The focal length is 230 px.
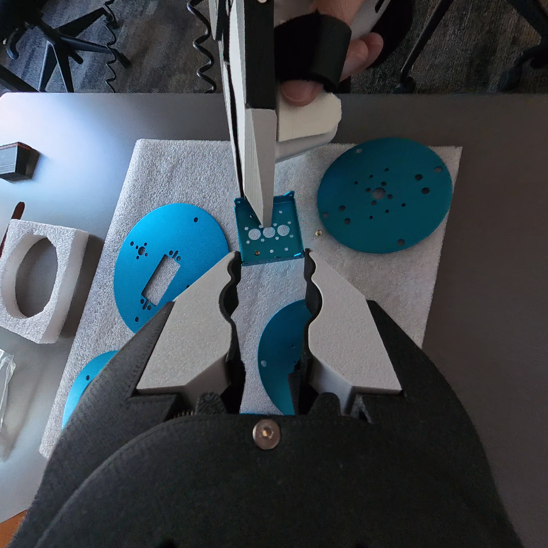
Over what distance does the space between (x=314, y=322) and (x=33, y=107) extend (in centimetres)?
48.3

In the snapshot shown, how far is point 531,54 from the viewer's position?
2.273 ft

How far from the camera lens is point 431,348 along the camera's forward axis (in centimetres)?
13.4

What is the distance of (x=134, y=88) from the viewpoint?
131.8 cm

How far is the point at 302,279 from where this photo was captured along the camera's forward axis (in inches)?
6.31

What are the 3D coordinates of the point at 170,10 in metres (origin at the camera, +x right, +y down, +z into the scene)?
(-0.597, -1.524, 1.331)

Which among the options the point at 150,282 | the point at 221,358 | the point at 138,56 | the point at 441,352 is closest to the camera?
the point at 221,358

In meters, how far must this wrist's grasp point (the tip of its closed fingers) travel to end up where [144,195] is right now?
0.153

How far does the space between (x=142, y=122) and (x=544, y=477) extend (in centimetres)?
39.6

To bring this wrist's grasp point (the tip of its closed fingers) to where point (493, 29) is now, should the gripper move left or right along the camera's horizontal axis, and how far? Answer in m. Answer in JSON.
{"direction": "right", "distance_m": 0.770}

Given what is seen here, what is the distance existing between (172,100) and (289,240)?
0.677 feet

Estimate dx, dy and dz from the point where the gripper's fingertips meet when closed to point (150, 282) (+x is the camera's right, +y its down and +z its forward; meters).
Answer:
(-0.107, 0.022, 0.048)

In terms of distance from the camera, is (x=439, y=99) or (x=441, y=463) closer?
(x=441, y=463)

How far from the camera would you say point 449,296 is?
13.5 centimetres

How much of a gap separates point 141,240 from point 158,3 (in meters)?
2.053

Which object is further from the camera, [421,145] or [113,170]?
[113,170]

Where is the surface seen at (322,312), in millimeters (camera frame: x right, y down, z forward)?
(18, 15, 87)

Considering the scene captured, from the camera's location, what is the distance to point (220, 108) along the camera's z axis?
0.211 meters

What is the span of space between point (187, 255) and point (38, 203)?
23.9 cm

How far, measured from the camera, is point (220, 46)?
147mm

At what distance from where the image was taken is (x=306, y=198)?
0.169m

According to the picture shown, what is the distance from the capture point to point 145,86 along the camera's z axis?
1294mm

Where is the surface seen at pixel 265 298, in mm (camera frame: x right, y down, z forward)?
(-6, 18, 167)

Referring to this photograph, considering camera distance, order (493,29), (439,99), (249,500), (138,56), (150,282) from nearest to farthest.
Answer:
(249,500), (439,99), (150,282), (493,29), (138,56)

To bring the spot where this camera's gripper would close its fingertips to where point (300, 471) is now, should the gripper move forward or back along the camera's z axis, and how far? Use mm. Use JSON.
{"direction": "back", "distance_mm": 108}

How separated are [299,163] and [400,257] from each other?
10.0 centimetres

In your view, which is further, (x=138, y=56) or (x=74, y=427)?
(x=138, y=56)
